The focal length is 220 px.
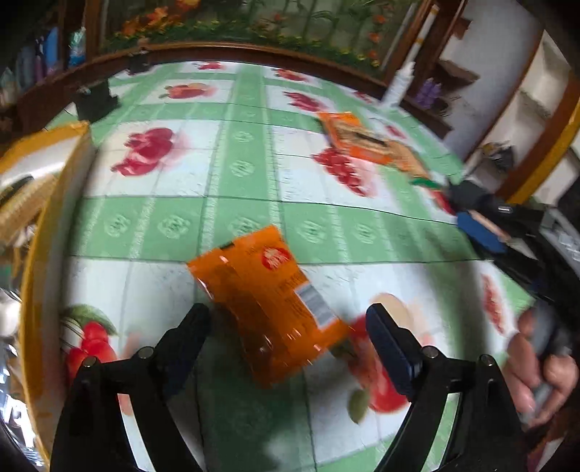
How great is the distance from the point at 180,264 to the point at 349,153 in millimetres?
228

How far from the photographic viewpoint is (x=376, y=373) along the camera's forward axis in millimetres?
123

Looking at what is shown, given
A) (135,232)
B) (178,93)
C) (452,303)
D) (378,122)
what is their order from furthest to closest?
(378,122) → (178,93) → (452,303) → (135,232)

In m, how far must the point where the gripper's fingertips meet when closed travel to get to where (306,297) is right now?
0.011

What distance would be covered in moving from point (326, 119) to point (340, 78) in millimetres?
1099

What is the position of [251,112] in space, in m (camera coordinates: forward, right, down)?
(0.265, -0.051, -0.180)

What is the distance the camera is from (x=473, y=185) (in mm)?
111

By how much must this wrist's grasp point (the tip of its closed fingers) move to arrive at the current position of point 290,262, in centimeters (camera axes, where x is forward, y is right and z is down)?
(1.1, 0.1, -2.3)

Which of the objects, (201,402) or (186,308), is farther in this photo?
(186,308)

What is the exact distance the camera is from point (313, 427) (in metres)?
0.095

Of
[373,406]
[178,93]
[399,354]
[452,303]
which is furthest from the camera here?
[178,93]

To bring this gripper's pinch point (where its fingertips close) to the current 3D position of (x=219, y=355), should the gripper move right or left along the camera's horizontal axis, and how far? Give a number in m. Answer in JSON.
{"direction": "left", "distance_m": 0.037}

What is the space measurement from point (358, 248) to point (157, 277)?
15.1 centimetres

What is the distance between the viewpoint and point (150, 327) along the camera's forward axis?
10.4 cm

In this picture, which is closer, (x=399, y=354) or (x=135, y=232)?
(x=399, y=354)

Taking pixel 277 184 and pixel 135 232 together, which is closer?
pixel 135 232

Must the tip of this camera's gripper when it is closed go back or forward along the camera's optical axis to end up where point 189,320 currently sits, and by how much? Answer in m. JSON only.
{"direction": "back", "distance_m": 0.043}

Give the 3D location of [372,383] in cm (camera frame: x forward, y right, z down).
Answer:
(11.8, 5.5, 9.1)

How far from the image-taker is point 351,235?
18.3 centimetres

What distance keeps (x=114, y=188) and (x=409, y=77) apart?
0.677 m

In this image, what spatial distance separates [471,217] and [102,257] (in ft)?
0.999

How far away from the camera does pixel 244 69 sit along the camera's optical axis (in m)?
0.399

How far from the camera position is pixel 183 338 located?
0.075 metres

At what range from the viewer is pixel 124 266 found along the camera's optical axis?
117 millimetres

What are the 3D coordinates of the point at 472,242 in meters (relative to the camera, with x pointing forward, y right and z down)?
(0.249, 0.276, -0.003)

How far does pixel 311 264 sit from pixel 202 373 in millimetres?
102

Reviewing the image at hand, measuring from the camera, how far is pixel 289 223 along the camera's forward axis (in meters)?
0.172
